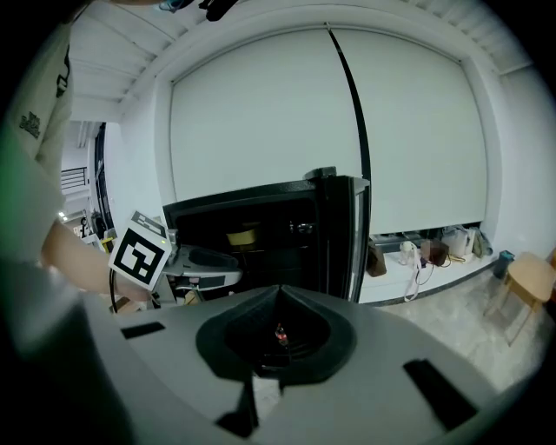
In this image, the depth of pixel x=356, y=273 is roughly 54.0 centimeters.
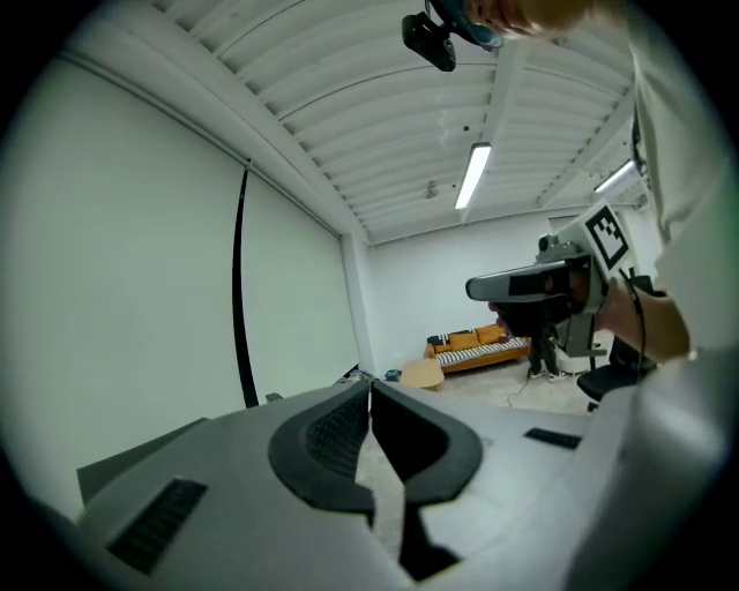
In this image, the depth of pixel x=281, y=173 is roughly 134.5 centimeters.
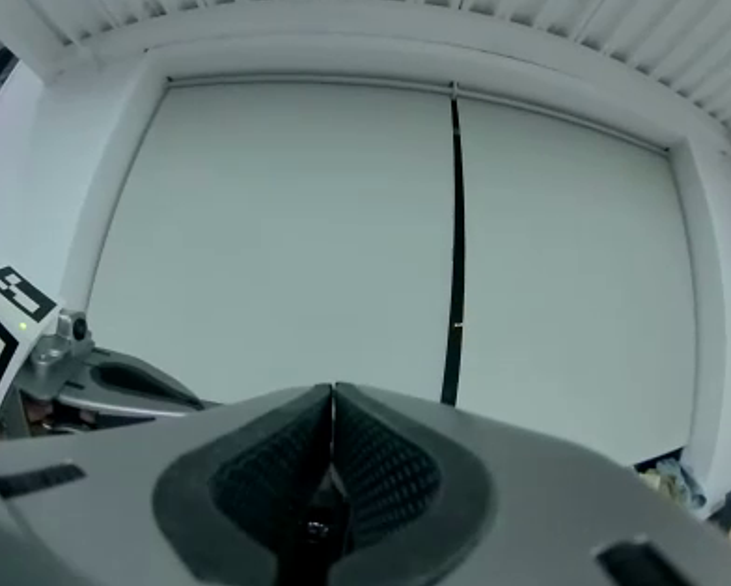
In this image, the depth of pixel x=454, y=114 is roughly 135.8 centimeters.
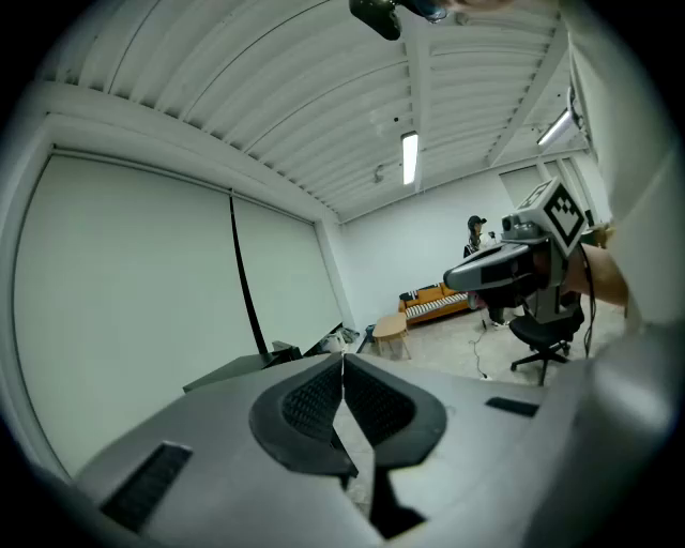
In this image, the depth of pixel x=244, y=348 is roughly 122.8 centimeters.
